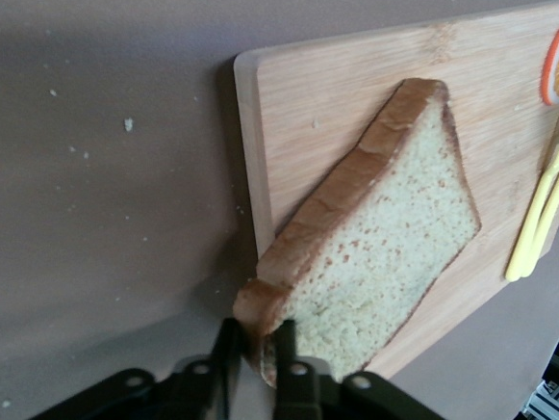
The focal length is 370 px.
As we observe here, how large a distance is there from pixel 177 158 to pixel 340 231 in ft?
0.224

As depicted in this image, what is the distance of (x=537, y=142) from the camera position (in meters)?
0.263

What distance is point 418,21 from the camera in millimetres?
175

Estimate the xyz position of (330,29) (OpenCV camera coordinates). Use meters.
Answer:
(0.021, -0.074, 0.151)

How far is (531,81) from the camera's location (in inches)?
8.91

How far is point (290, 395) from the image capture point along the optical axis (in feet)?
0.339

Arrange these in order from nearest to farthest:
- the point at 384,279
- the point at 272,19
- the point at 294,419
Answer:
the point at 294,419, the point at 272,19, the point at 384,279

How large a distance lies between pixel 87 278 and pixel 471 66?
0.202 meters

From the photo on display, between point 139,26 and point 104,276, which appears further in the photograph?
point 104,276

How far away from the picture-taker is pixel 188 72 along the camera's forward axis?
0.127 metres

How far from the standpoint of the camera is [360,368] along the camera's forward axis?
0.637 ft

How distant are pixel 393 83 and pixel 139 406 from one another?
0.154 m

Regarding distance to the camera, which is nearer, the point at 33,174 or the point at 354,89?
the point at 33,174

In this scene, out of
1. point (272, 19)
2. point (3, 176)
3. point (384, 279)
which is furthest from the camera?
point (384, 279)

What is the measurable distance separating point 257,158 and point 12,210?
0.081 meters

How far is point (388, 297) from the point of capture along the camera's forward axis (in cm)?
18.6

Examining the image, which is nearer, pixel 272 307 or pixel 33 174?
pixel 33 174

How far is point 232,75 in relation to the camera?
0.136 meters

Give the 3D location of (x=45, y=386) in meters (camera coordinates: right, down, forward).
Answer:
(-0.089, 0.067, 0.142)

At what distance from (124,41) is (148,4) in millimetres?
14

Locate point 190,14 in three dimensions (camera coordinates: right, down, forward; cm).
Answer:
(-2.9, -6.3, 12.0)

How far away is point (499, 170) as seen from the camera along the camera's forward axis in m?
0.248

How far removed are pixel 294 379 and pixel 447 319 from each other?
231mm
